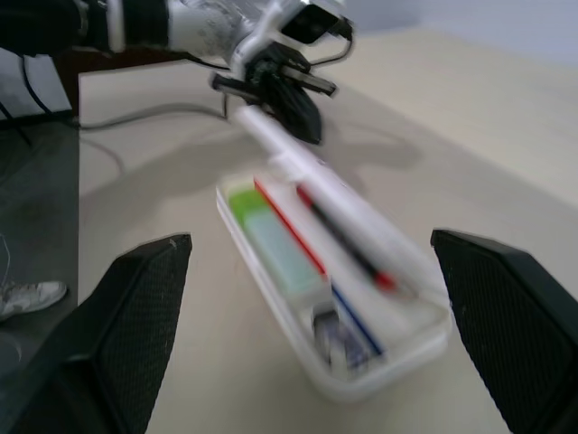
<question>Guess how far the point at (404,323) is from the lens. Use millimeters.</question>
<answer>about 216 mm</answer>
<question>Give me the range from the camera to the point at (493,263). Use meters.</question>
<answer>about 0.073 m</answer>
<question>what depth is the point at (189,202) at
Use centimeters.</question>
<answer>about 32.8 cm</answer>
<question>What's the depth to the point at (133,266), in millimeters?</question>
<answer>about 71 mm</answer>
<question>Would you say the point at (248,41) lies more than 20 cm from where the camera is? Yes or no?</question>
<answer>yes</answer>
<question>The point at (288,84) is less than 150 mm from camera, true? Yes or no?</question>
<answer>no</answer>
